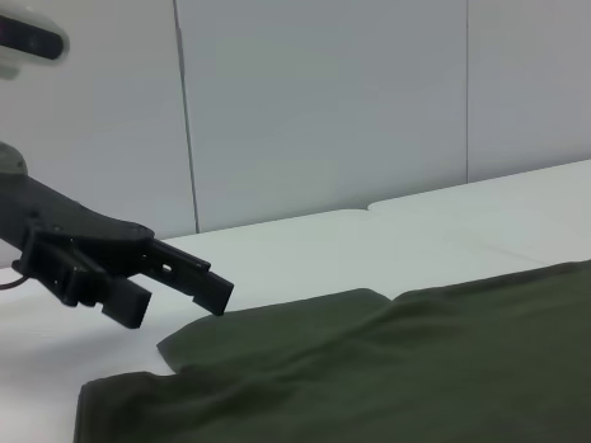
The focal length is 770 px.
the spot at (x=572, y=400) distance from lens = 44 cm.
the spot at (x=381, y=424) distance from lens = 42 cm.
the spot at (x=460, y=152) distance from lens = 103 cm.
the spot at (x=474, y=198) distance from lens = 95 cm.
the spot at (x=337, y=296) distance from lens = 64 cm.
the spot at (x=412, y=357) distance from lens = 50 cm.
